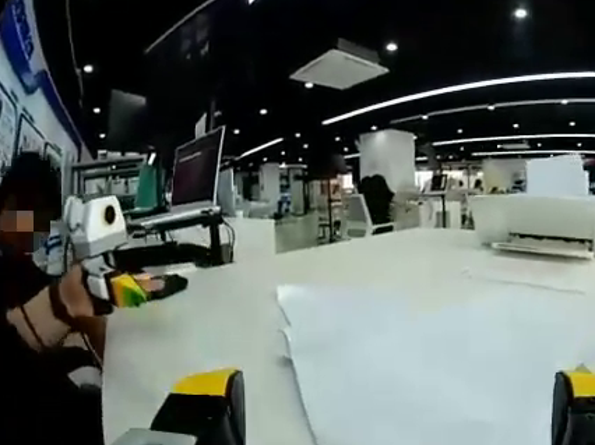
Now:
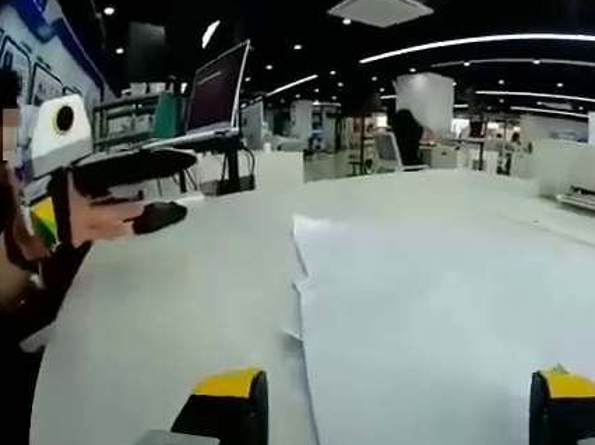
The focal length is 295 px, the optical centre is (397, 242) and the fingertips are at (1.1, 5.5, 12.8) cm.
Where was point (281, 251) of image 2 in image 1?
[268, 309]
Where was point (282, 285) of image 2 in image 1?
[275, 332]
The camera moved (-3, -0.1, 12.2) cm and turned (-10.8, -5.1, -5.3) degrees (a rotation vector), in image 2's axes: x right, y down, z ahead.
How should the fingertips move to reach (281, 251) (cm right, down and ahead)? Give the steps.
Match in image 1: (268, 309)
Lens distortion: too large to triangulate
Depth by eye ≈ 27.6 cm
Right of the camera ≈ -11.5 cm
Down from the camera ≈ 0.9 cm
From the fingertips = (right, down, depth) - fingertips = (-11.5, 0.9, 27.6) - (1.1, 5.5, 12.8) = (-12.6, -4.6, 14.8) cm
Between the fingers? no
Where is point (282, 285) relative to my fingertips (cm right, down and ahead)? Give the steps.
Match in image 1: (275, 332)
Lens distortion: too large to triangulate
Depth by eye ≈ 21.5 cm
Right of the camera ≈ -8.9 cm
Down from the camera ≈ 3.3 cm
From the fingertips = (right, down, depth) - fingertips = (-8.9, 3.3, 21.5) - (1.1, 5.5, 12.8) = (-10.0, -2.2, 8.7) cm
Between the fingers? no
